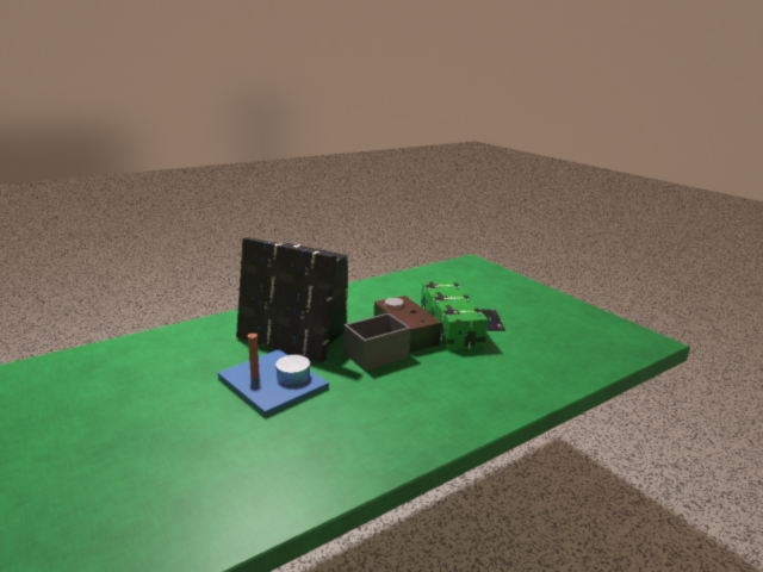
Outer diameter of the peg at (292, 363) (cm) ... 5
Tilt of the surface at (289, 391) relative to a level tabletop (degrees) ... 1
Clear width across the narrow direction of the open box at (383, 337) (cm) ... 5
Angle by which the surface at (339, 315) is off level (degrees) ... 90
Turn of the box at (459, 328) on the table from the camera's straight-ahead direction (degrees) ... 12
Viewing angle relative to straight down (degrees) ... 67
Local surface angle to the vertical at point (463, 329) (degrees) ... 0
